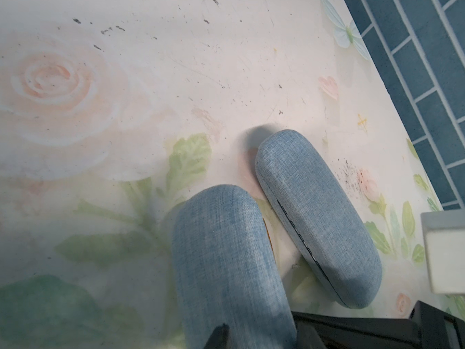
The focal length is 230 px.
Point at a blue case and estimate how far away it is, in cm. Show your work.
Location: (309, 202)
Edge pixels: (268, 137), (371, 300)
Apparent span = sqrt((371 - 268)^2 + (300 - 137)^2) = 193 px
Physical span: about 15.2 cm
Distance = focal length * physical span / apparent span = 230 * 15.2 / 193 = 18.1 cm
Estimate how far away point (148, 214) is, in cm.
15.2
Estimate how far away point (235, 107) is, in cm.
21.1
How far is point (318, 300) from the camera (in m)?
0.207
